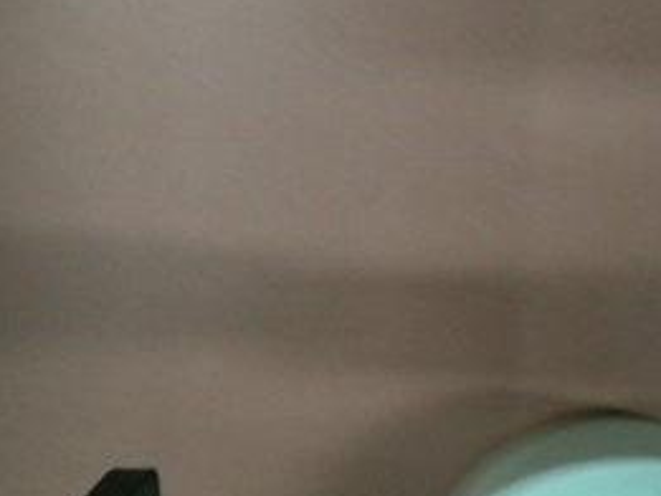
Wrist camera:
- The spot at (13, 36) and the spot at (512, 398): distance? I need it in metres.
- 0.162 m
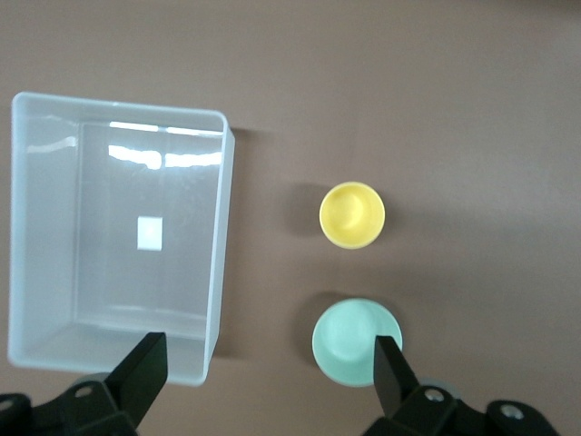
- The spot at (44, 139) and the spot at (338, 405): distance? I need it in metres.
- 0.544 m
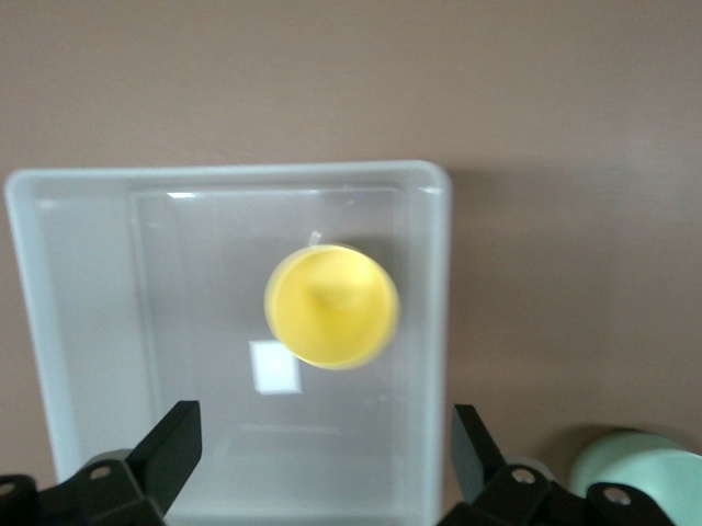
- The spot at (249, 153) and the spot at (106, 293): distance? I need it in metres.
- 0.147 m
